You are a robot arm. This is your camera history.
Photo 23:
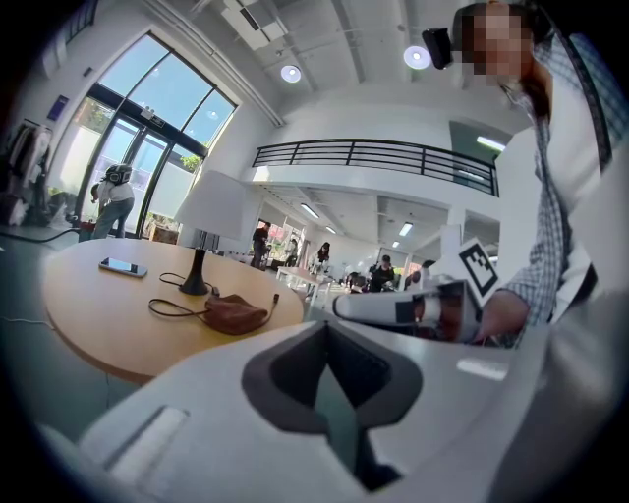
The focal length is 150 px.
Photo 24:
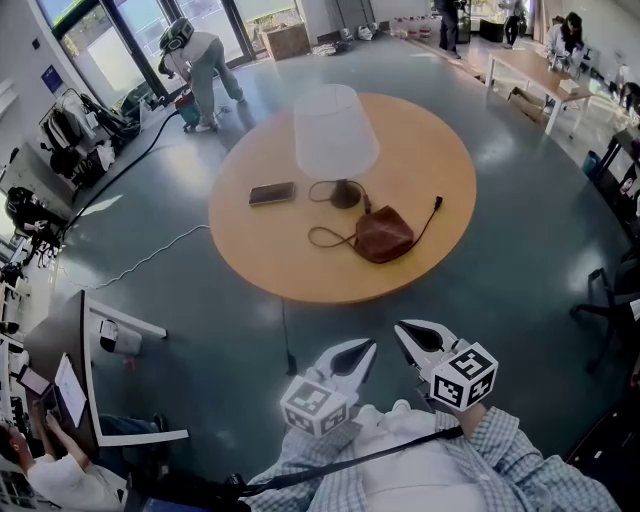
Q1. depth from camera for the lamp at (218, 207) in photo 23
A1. roughly 34 cm

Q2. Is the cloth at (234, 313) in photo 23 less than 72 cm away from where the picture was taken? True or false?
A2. true

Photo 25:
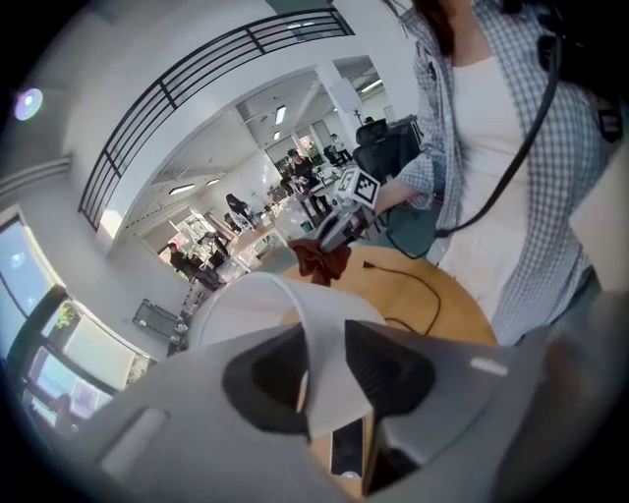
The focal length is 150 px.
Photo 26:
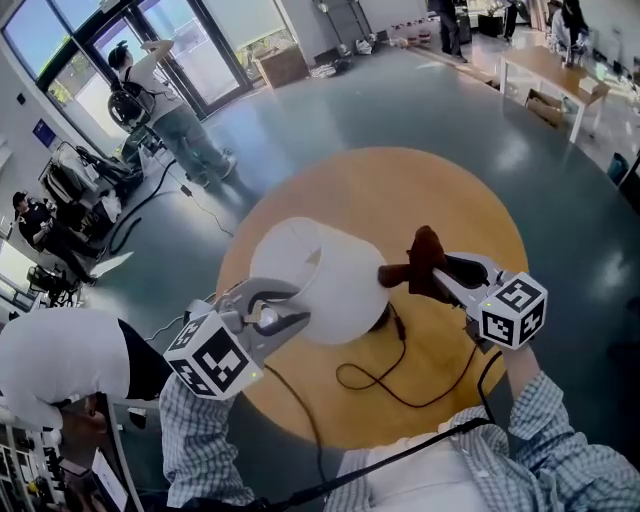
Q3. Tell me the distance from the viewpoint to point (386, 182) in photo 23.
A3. roughly 232 cm

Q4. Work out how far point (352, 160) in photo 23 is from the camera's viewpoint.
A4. roughly 273 cm

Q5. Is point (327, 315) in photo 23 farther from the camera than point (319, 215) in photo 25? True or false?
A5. false

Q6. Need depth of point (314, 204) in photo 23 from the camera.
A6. roughly 467 cm

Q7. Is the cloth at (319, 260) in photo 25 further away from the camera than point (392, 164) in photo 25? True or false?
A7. false

